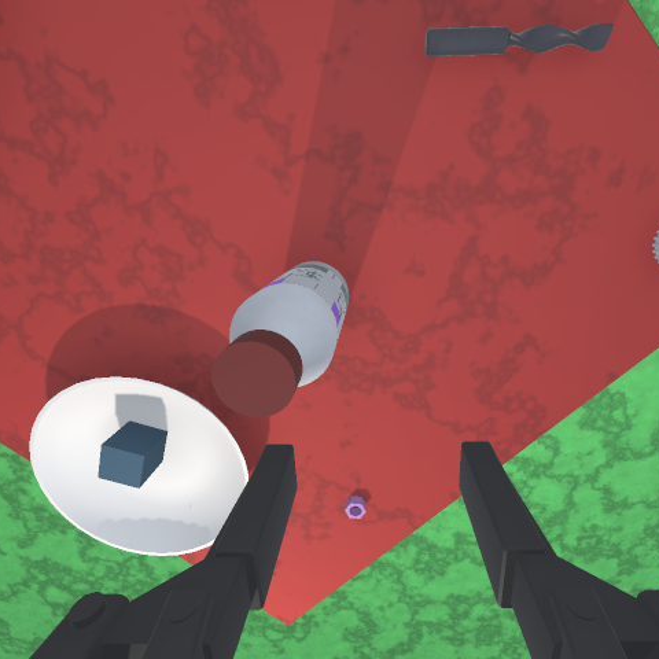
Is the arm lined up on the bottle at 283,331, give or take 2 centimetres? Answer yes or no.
No.
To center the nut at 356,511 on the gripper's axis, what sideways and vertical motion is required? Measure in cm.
1.5 centimetres to the left and 17.7 centimetres down to line up with the nut at 356,511.
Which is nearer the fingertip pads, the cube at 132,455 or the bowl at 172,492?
The cube — that one's closer.
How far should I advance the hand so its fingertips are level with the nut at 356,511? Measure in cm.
It's 16.7 centimetres.
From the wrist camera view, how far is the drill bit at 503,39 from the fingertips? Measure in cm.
Close to 23.1 centimetres.
